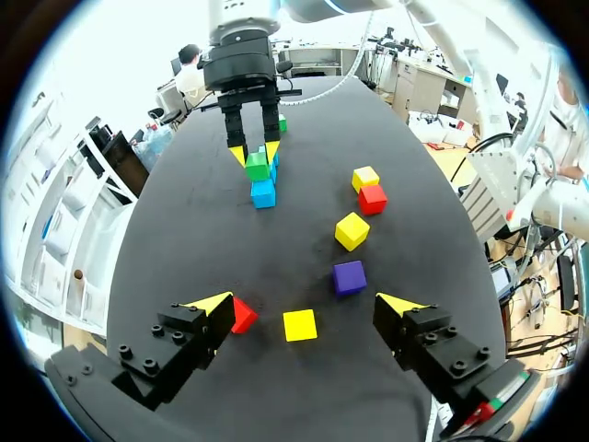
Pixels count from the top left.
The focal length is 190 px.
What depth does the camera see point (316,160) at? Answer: Roughly 33.8 cm from the viewpoint.
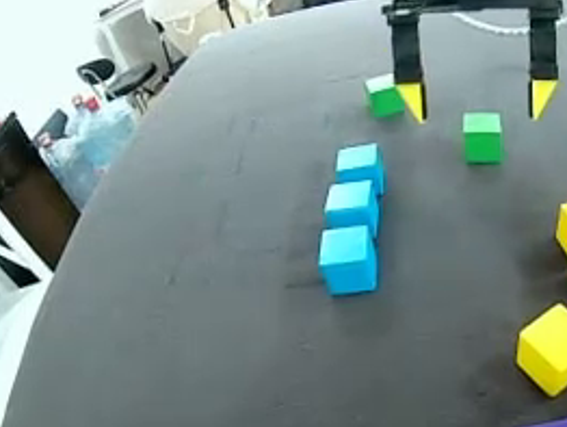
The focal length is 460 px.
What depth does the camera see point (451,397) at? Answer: Roughly 21.2 cm from the viewpoint.
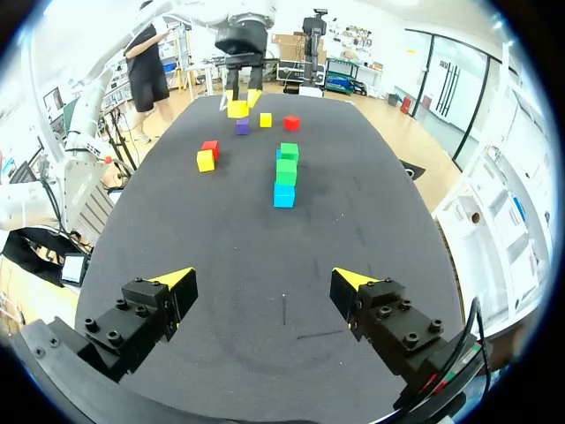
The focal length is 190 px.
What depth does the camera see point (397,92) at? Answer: Roughly 335.7 cm from the viewpoint.
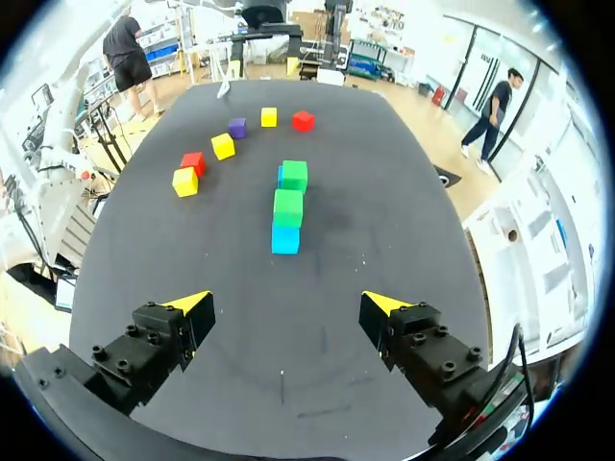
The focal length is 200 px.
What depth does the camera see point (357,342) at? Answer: Roughly 19.1 cm from the viewpoint.
